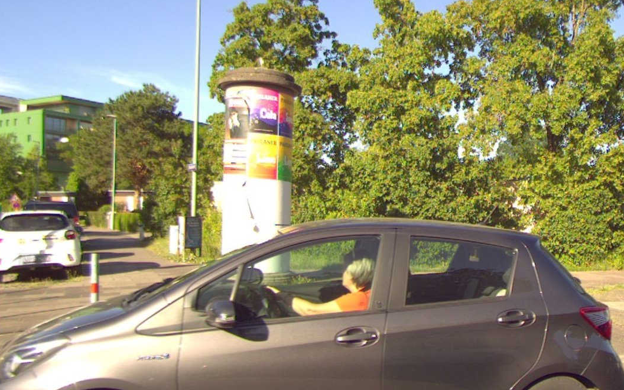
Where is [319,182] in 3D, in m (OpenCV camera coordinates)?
(0.26, -0.36, 18.56)

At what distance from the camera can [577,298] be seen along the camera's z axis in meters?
3.32

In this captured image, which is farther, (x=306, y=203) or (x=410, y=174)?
(x=306, y=203)

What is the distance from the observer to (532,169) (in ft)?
52.6

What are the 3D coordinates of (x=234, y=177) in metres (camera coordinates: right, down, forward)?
(-1.46, -0.32, 11.85)

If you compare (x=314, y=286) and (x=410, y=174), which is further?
(x=410, y=174)

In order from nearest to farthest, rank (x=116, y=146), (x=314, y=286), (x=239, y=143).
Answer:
(x=314, y=286) → (x=239, y=143) → (x=116, y=146)

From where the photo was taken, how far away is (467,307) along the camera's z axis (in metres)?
3.21

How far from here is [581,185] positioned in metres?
15.5

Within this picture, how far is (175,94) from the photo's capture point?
187ft

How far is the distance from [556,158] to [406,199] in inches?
182

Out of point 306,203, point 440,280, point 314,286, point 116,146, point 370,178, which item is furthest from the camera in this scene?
point 116,146

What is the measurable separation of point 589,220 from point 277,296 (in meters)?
14.9

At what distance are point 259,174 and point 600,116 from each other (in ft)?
36.7

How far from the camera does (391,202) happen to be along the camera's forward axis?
55.5 feet

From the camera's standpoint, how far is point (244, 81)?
1190cm

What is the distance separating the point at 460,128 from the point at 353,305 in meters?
14.9

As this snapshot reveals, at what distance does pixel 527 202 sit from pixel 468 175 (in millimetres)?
2900

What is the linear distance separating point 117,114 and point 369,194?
43608 mm

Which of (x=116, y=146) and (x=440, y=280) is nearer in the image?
(x=440, y=280)

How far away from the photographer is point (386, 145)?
1671 centimetres

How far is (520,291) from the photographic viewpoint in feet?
12.4

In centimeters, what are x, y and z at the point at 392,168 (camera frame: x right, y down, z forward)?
(231, -74, 1652)
